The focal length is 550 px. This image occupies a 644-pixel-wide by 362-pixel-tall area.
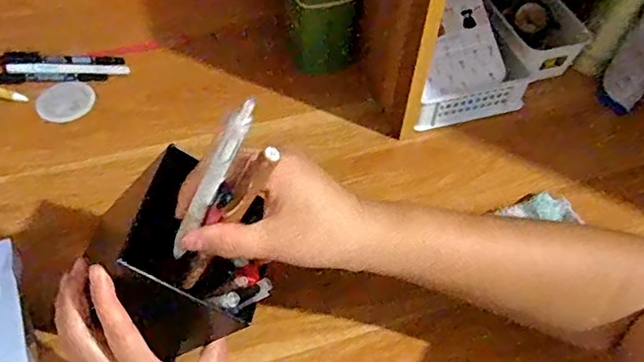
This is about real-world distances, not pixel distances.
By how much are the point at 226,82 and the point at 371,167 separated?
20.3 centimetres

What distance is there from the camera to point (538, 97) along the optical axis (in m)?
0.652

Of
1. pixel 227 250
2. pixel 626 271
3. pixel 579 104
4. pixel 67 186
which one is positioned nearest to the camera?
pixel 227 250

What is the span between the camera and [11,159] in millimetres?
595

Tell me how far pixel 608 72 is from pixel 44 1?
2.132 ft

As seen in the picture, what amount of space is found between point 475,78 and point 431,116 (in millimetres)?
64

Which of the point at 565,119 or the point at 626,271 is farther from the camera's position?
the point at 565,119

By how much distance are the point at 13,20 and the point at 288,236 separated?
0.491 m

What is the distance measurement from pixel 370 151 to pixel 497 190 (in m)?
0.142

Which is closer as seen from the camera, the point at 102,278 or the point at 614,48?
the point at 102,278

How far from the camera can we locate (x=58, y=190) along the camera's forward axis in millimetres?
583

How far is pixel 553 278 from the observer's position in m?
0.388

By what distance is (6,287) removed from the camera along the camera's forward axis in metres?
0.429

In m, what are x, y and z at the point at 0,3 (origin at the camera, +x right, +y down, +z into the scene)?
(-0.357, -0.197, 0.614)

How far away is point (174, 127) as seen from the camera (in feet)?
2.057

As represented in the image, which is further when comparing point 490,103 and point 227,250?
point 490,103

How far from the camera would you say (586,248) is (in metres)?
0.396

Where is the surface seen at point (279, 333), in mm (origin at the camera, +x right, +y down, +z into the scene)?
(-38, 137, 496)

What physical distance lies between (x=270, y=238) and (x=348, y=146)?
27.8 centimetres

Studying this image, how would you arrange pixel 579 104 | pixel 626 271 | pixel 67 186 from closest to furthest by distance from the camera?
pixel 626 271, pixel 67 186, pixel 579 104

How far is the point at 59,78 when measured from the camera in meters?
0.652

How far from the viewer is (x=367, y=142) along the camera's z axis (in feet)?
1.983

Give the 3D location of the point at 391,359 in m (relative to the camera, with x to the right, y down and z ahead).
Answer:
(0.060, 0.154, 0.477)
